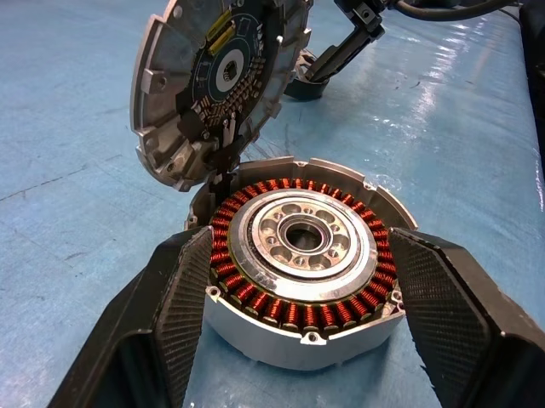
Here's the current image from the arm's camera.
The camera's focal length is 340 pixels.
camera range to point 252,290 (meters):
0.113
the motor housing located at 298,246 compared to point 138,105, nearer:
point 138,105
camera distance point 395,135 minus point 261,306 (meters):
0.150
point 180,65 z-depth (meters):
0.087
foreground pick, point 444,173 vs point 417,60:
point 444,173
